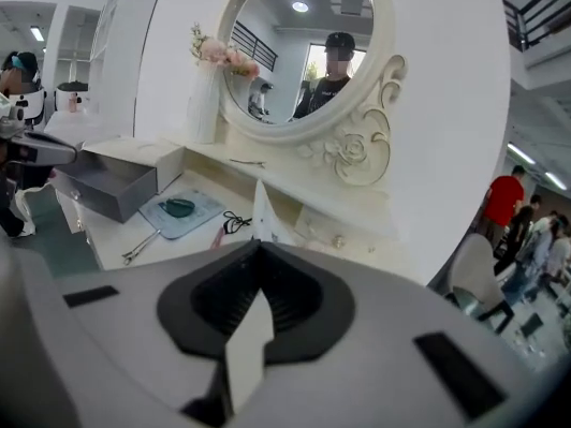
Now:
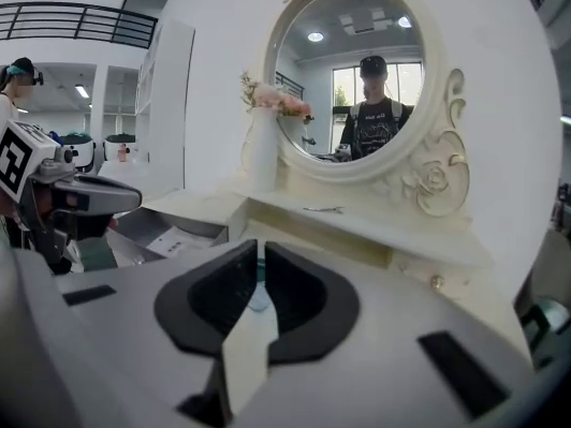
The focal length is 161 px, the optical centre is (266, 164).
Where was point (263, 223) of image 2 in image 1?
[197, 173]
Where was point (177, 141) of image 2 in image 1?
[129, 91]
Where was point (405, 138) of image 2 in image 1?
[332, 109]
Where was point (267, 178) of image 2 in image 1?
[204, 131]
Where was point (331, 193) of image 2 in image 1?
[261, 151]
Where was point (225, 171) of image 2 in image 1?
[172, 124]
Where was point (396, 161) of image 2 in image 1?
[320, 128]
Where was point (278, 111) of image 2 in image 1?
[224, 67]
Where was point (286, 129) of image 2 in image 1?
[232, 88]
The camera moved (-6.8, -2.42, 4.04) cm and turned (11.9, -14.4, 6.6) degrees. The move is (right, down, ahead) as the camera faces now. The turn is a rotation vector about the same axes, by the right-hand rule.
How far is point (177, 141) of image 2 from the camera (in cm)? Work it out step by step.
Match in image 1: (129, 91)
Lens distortion: too large to triangulate
Depth by eye ≈ 105.0 cm
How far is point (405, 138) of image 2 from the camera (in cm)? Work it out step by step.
Match in image 1: (332, 109)
Lens distortion: too large to triangulate
Depth by eye ≈ 27.3 cm
